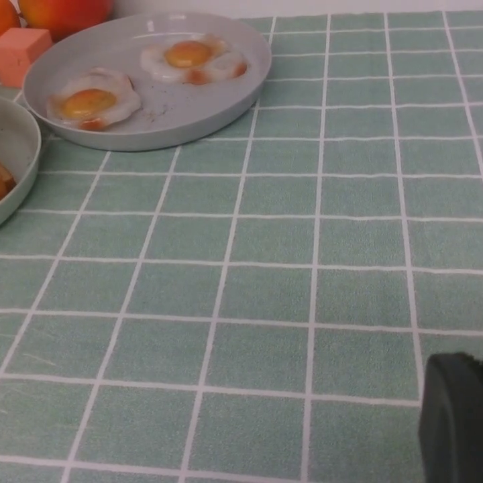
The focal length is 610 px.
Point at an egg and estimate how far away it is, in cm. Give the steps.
Pixel: (196, 61)
Opposite edges: (143, 69), (239, 52)
Apparent size = √((239 − 143)² + (69 − 52)²) = 97 px
True size ≈ 7.8 cm
Depth = focal length × true size / apparent size = 610 × 7.8 / 97 = 49.1 cm
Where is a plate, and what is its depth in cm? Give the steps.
Pixel: (187, 109)
Opposite edges: (25, 98), (270, 65)
Apparent size = √((270 − 25)² + (98 − 65)²) = 247 px
True size ≈ 18.1 cm
Depth = focal length × true size / apparent size = 610 × 18.1 / 247 = 44.7 cm
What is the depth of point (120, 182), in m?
0.392
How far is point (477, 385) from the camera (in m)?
0.095
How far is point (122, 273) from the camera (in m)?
0.330
